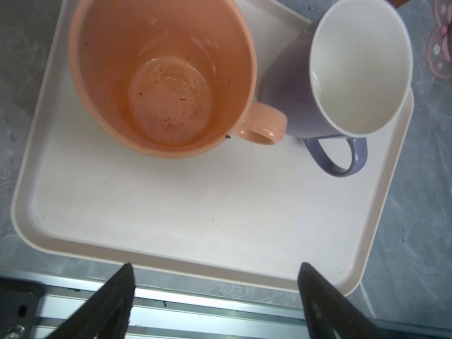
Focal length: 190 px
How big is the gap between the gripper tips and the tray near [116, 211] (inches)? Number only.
5.1
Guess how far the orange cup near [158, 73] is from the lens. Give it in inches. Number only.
6.7
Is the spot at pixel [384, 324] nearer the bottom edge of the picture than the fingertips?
yes
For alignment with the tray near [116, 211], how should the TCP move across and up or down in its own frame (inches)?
left by 3.7 and down by 1.2
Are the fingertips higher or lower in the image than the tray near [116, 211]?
lower
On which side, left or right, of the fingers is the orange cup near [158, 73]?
left
